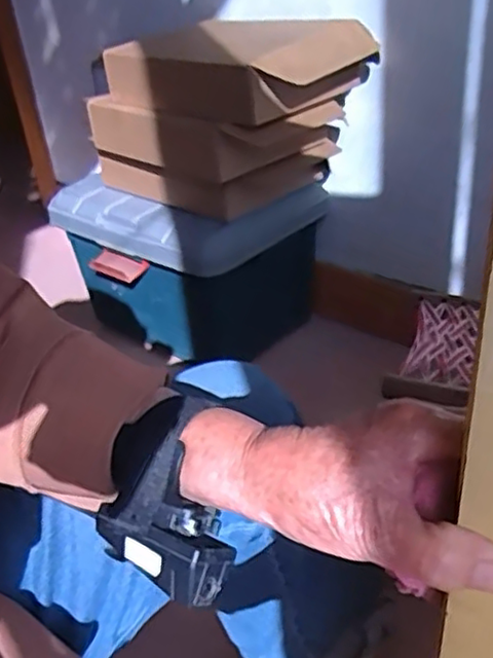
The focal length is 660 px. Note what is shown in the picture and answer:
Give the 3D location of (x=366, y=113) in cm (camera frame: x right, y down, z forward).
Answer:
(21.7, -39.0, 120.7)

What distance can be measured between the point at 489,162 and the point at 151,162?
57.7 centimetres

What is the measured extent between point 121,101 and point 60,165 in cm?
84.8

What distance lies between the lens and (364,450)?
26.3 centimetres

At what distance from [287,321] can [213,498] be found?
4.049 ft

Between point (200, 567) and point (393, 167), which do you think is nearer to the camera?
point (200, 567)

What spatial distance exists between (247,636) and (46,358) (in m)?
0.457

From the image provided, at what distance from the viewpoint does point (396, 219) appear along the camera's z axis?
129.3 cm

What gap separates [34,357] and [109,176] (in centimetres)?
107.2

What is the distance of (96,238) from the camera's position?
1287 millimetres

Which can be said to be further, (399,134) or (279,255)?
(279,255)

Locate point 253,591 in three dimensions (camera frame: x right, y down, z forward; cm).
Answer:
(0.6, 24.3, 61.2)

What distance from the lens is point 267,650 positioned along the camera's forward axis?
659 mm

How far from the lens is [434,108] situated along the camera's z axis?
1.180 meters

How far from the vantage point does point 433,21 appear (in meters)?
1.117

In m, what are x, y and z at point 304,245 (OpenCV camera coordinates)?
(0.124, -0.179, 1.424)

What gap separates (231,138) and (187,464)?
79.6 cm

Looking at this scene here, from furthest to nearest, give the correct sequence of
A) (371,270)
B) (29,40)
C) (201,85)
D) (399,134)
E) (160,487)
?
(29,40)
(371,270)
(399,134)
(201,85)
(160,487)

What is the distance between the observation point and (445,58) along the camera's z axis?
1125 millimetres

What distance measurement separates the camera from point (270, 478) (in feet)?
0.885

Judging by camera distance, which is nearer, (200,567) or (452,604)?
(452,604)

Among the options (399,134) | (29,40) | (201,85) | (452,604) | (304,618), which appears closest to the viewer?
(452,604)

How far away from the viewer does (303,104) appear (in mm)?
1043
